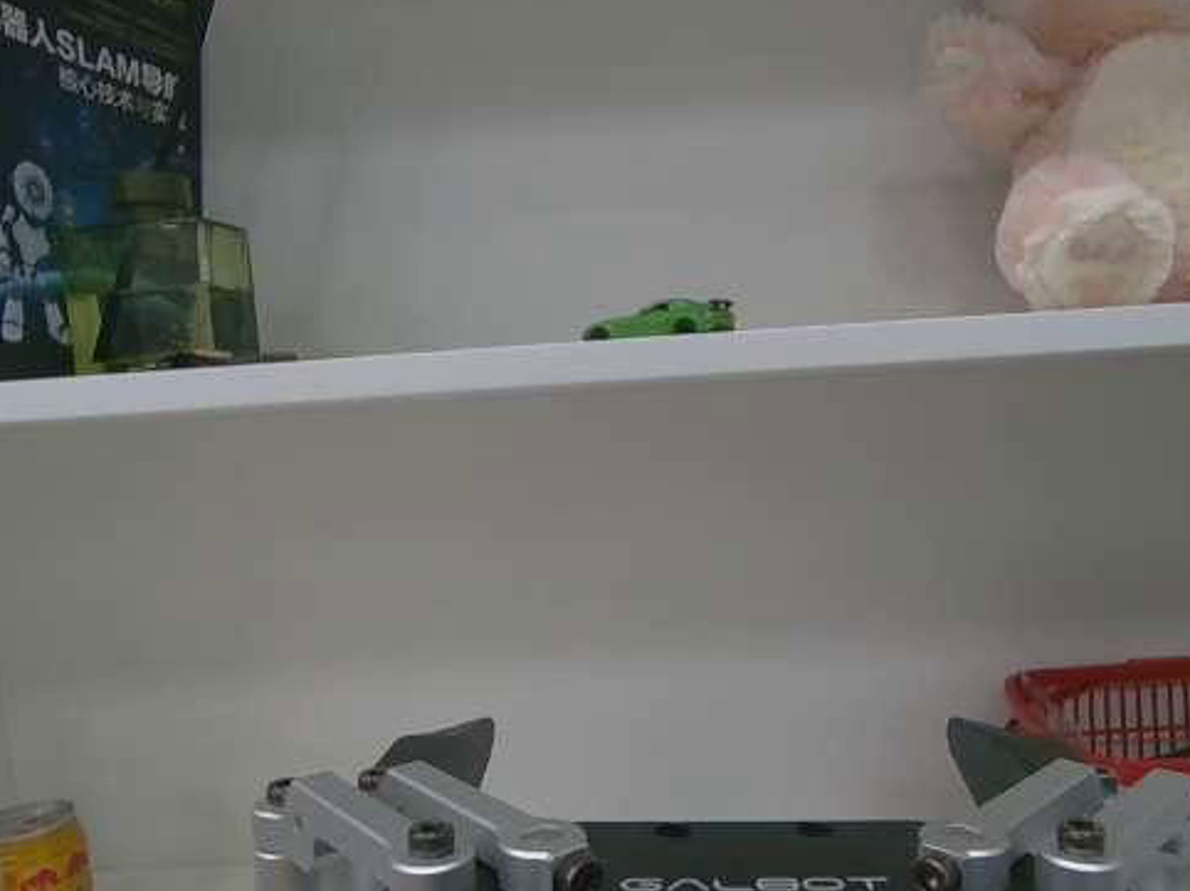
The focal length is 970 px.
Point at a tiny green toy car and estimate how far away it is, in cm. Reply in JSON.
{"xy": [665, 314], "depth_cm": 50.2}
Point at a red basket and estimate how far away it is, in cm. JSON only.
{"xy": [1131, 712], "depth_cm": 66.9}
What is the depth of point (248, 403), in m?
0.441
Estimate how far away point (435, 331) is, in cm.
66.2
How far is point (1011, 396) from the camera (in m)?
0.657
